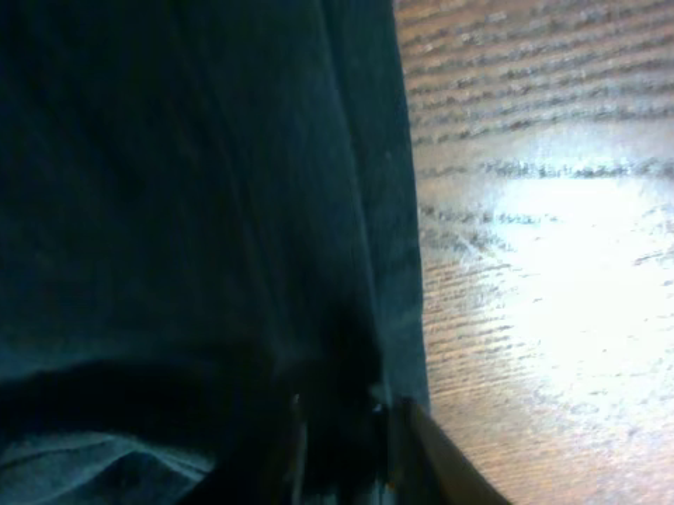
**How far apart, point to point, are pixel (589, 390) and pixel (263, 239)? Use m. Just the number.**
0.091

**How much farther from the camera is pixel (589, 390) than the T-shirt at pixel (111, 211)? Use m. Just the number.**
0.029

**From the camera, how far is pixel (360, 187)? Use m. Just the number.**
0.083

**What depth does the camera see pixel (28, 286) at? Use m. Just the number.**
0.092

